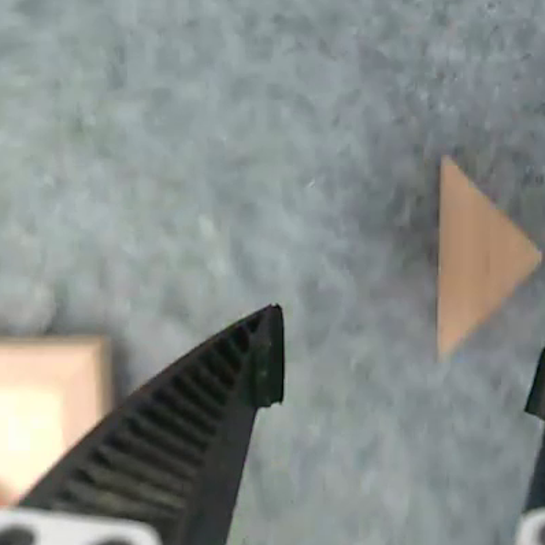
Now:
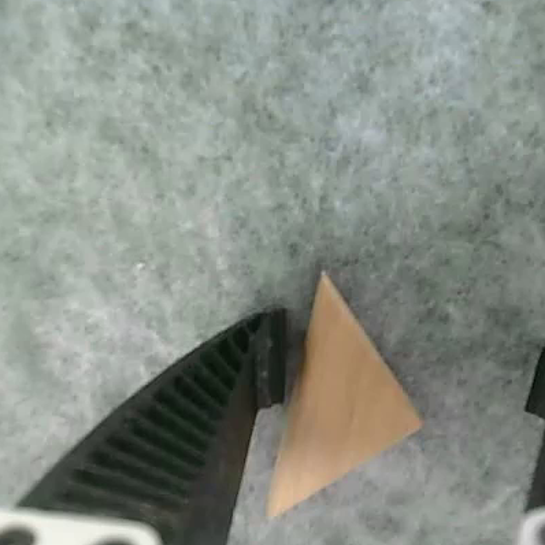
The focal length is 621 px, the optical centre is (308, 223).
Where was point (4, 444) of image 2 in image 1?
hidden
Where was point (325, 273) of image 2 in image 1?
[445, 161]
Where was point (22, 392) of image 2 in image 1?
[247, 292]
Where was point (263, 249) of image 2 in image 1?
[396, 153]
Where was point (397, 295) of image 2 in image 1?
[500, 168]
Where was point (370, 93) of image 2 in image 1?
[448, 24]
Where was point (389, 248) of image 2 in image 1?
[487, 133]
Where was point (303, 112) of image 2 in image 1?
[403, 49]
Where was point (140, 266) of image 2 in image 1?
[311, 184]
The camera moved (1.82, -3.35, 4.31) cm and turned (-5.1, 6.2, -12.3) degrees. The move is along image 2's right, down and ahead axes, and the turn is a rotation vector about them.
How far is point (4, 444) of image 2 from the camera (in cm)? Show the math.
Match in image 1: hidden, so can't triangulate
Estimated depth ≈ 11.9 cm
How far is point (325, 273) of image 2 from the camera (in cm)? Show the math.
Match in image 1: (445, 161)
Lens distortion: small
Corrected for the turn = (445, 161) rotated by (5.1, -6.2, 12.3) degrees = (393, 130)
Shift in y = 130 - 273 = -143 px
Pixels from centre = 130 - 223 = -93 px
Depth = (focal length * move down - pixels from centre * move ahead) / shift = (621 * (-3.35) - (-93) * 4.31) / (-143) = (-2080.35 - (-400.83)) / (-143) = -1679.52 / (-143) = 11.7 cm
